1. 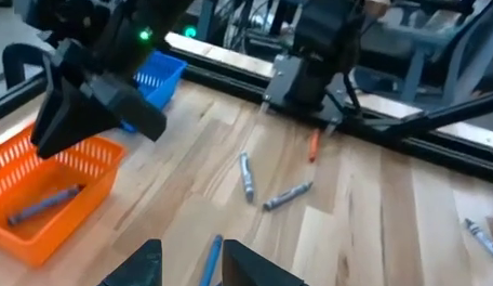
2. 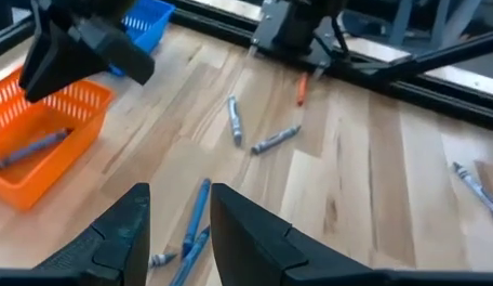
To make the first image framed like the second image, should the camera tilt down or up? Down
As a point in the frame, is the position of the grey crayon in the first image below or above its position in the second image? Below
